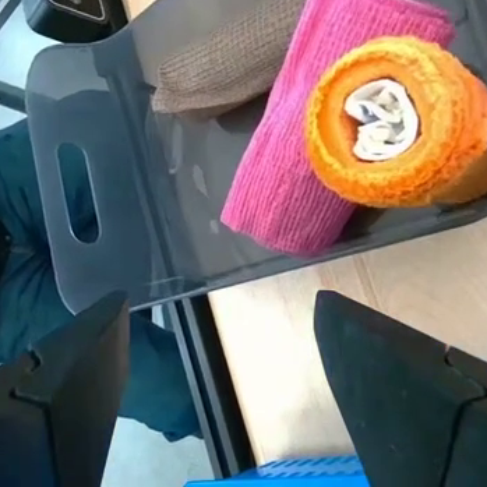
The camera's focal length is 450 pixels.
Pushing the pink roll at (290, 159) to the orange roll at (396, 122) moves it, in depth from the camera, closer
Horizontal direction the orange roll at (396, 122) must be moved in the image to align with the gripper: left.
